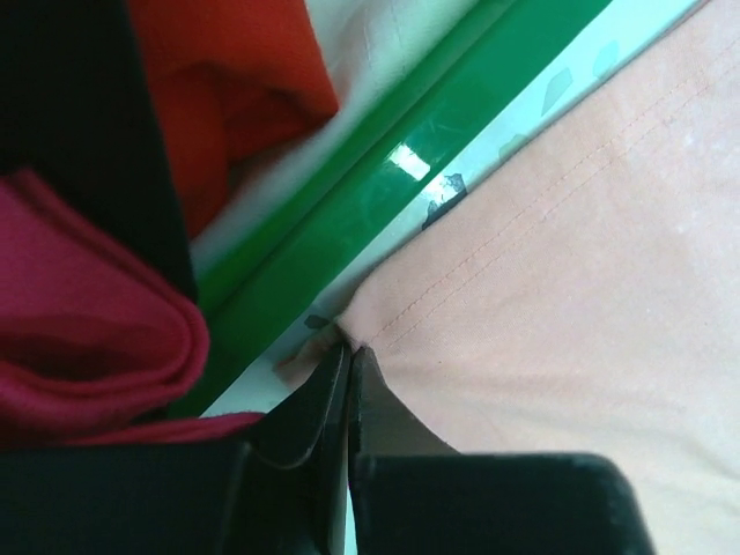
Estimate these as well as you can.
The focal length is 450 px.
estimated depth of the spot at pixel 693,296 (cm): 17.5
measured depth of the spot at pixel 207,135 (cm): 10.9
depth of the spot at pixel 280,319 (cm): 12.7
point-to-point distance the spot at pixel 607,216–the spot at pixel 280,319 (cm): 11.6
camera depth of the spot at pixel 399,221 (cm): 14.2
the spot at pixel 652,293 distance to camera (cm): 17.1
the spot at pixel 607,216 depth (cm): 15.6
